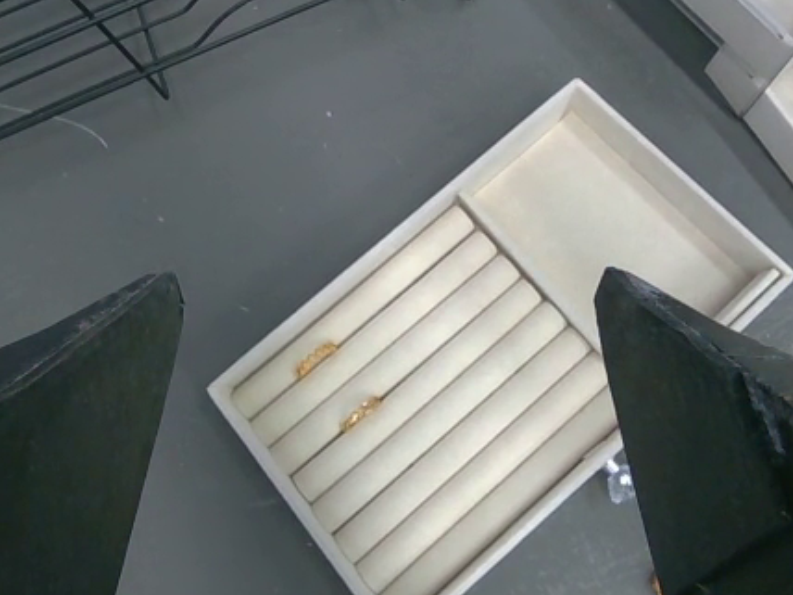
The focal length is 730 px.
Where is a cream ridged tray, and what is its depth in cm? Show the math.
Location: (591, 206)
Edge pixels: (302, 522), (683, 172)
Apparent size = sqrt((683 - 302)**2 + (522 - 172)**2) = 517 px
Actual size ~ 23.0 cm
Depth = focal length * actual size / apparent size = 730 * 23.0 / 517 = 32.5 cm
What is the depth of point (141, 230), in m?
0.380
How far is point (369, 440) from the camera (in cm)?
31.8
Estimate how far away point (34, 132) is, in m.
0.408
